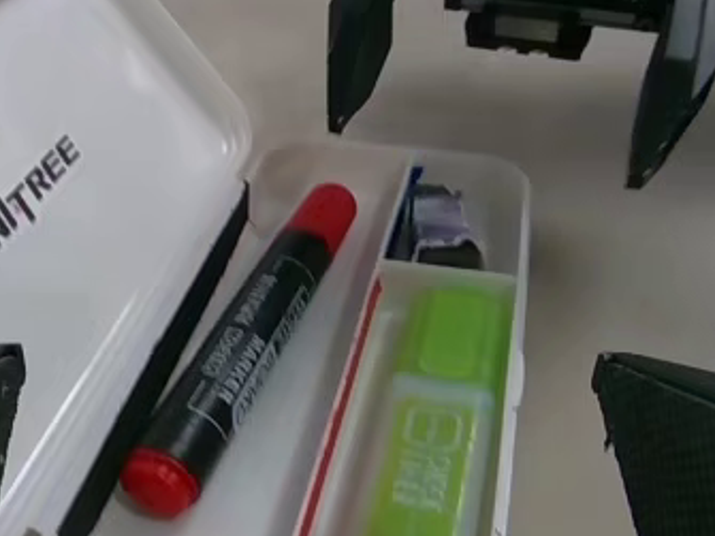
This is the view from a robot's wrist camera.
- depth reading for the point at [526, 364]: 22.9 cm
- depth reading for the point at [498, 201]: 29.1 cm
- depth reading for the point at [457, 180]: 30.2 cm
